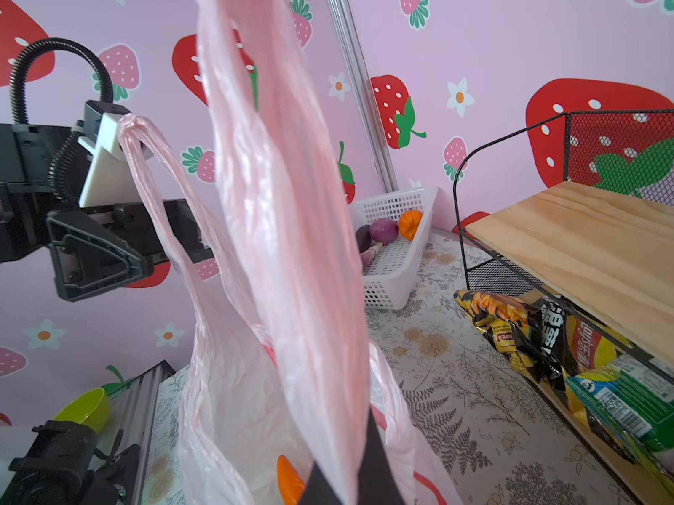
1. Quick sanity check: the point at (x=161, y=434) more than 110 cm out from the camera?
no
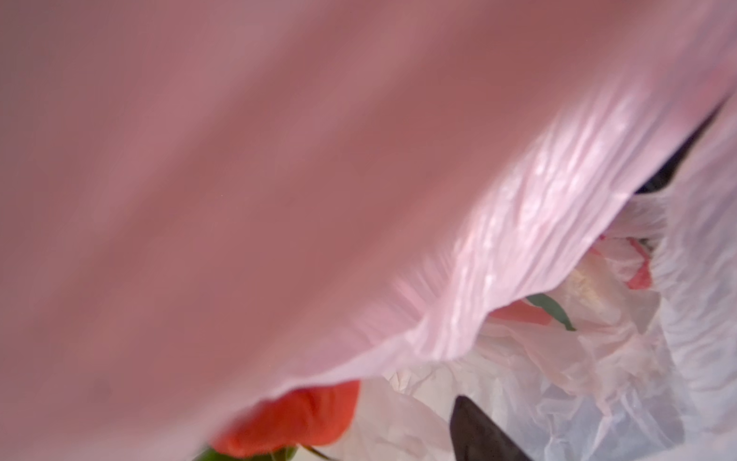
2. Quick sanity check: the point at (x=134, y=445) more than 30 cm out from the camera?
no
